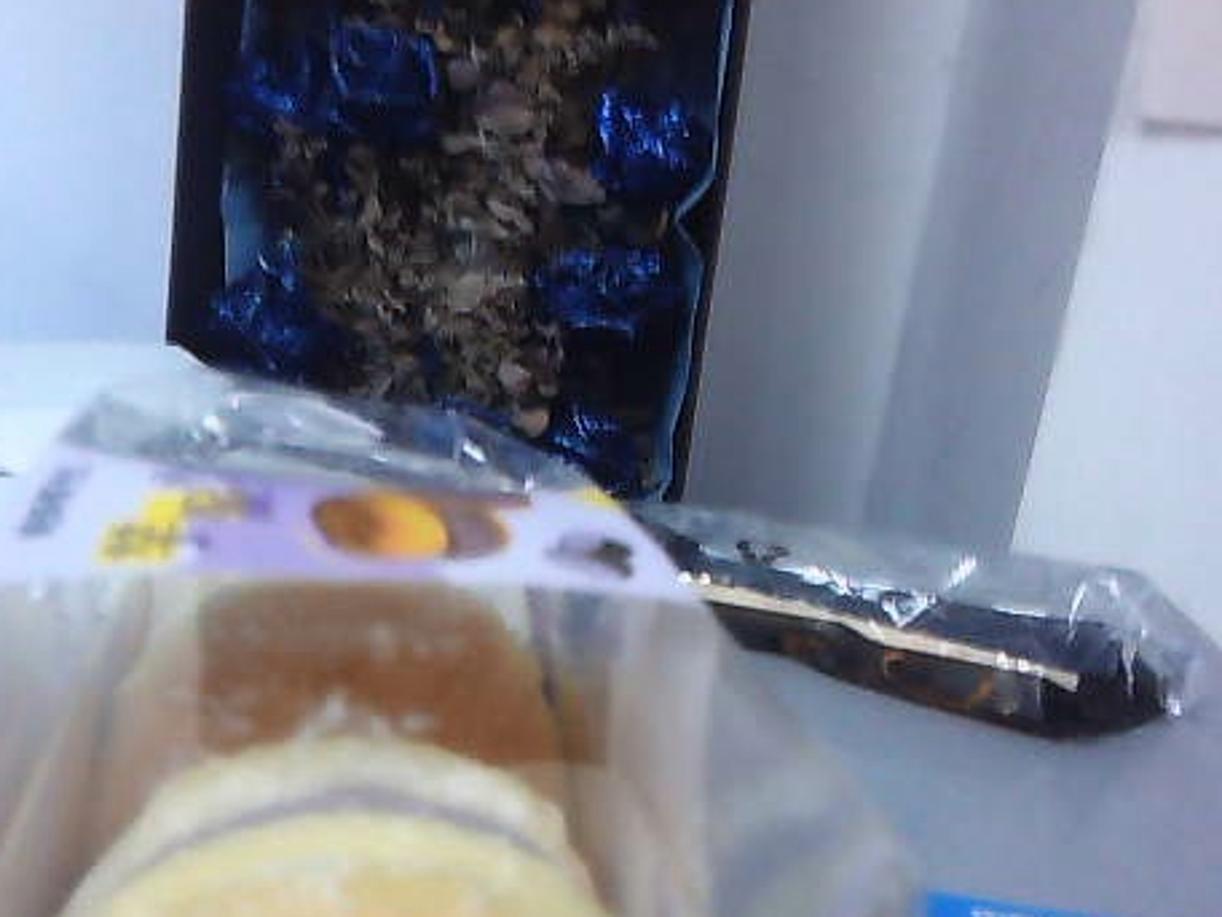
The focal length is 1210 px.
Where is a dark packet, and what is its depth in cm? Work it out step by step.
Location: (912, 628)
Edges: (707, 594), (1189, 669)
Size in pixels = √((1189 − 707)² + (669 − 594)²) = 488 px
True size ≈ 9.3 cm
Distance = focal length × true size / size in pixels = 1210 × 9.3 / 488 = 23.1 cm
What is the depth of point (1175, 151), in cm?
38.9
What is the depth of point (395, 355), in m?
0.492
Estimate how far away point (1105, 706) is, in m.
0.227
